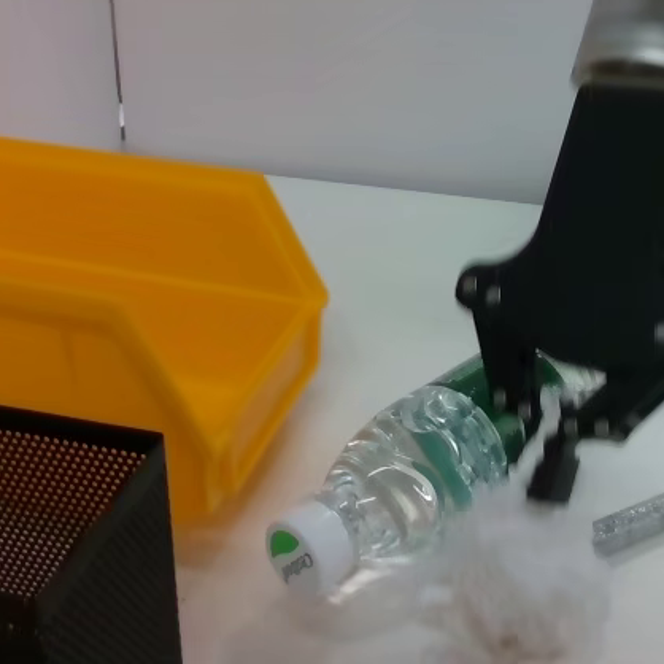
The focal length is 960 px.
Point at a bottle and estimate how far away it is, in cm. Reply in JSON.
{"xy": [410, 469], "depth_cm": 38.1}
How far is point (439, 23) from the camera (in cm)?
74.7
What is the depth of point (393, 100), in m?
0.779
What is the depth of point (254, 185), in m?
0.461
